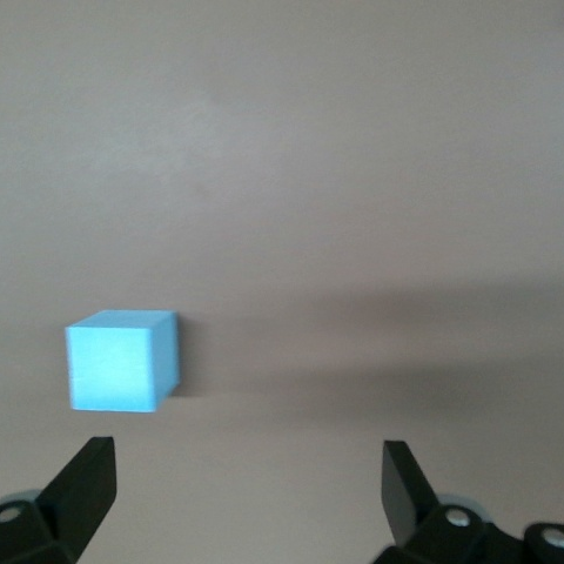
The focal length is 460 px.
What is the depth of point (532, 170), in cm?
33.6
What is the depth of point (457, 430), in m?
0.370
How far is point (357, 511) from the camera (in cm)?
38.6
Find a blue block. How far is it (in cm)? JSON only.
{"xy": [123, 361], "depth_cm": 31.1}
